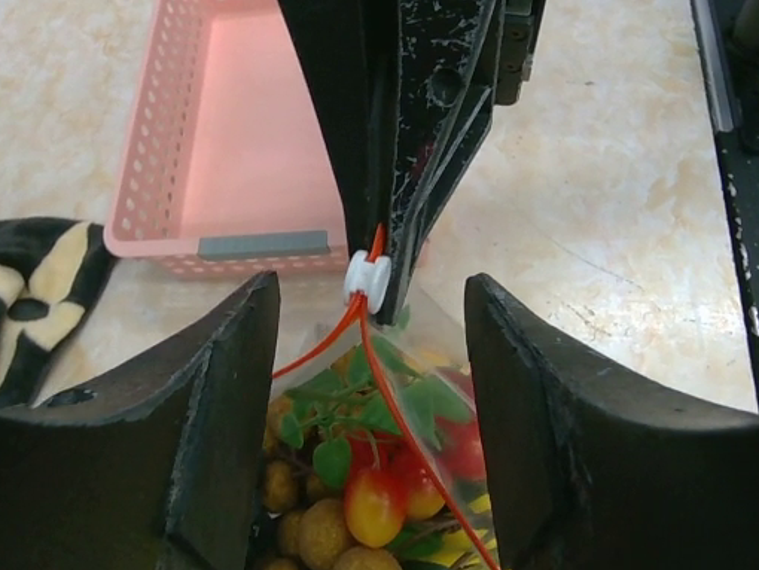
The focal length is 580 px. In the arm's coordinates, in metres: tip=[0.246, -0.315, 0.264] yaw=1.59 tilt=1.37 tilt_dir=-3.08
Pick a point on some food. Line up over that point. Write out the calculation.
Food: at (323, 533)
Spot straight below the gripper: (381, 303)
Error right in the picture ≈ -0.042 m
Error up in the picture ≈ -0.056 m
Picture right, in the arm's axes = (cos(yaw), sin(yaw)) = (cos(1.59), sin(1.59)) = (-0.019, 1.000)
Picture up, in the arm's axes = (-sin(yaw), cos(yaw)) = (-1.000, -0.019)
Move = error right × picture right + error up × picture up = -0.042 × (-0.019, 1.000) + (-0.056) × (-1.000, -0.019) = (0.057, -0.041) m
Target = tip + move = (0.246, -0.315) + (0.057, -0.041) = (0.303, -0.356) m
Distance to move = √(0.057² + (-0.041)²) = 0.070 m
Lined up to begin with (within 0.02 m)? 0.070 ≥ 0.02, so no
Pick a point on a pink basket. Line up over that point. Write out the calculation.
Pink basket: at (228, 192)
Spot straight below the gripper: (381, 303)
Error right in the picture ≈ -0.168 m
Error up in the picture ≈ 0.180 m
Picture right, in the arm's axes = (cos(yaw), sin(yaw)) = (cos(1.59), sin(1.59)) = (-0.019, 1.000)
Picture up, in the arm's axes = (-sin(yaw), cos(yaw)) = (-1.000, -0.019)
Move = error right × picture right + error up × picture up = -0.168 × (-0.019, 1.000) + 0.180 × (-1.000, -0.019) = (-0.177, -0.171) m
Target = tip + move = (0.246, -0.315) + (-0.177, -0.171) = (0.069, -0.486) m
Distance to move = √((-0.177)² + (-0.171)²) = 0.246 m
Lined up to begin with (within 0.02 m)? 0.246 ≥ 0.02, so no
